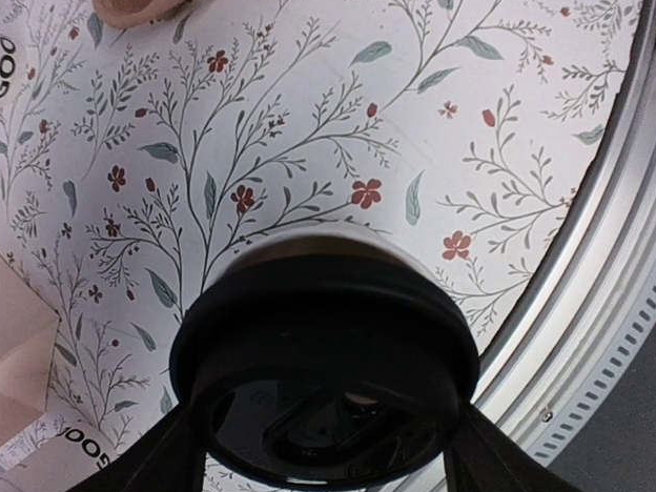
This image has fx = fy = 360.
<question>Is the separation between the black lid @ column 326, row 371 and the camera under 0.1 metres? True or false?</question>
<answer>True</answer>
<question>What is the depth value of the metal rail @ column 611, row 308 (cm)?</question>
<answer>Roughly 20.4 centimetres from the viewpoint.</answer>
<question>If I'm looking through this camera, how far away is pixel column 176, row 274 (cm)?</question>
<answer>It's roughly 22.5 centimetres from the lens.</answer>
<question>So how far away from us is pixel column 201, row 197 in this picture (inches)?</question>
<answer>The depth is 8.4 inches.</answer>
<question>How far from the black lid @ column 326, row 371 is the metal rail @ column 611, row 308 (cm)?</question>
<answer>Roughly 25.2 centimetres in a straight line.</answer>
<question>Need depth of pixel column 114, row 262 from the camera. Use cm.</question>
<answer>I'd say 22.8 centimetres.</answer>
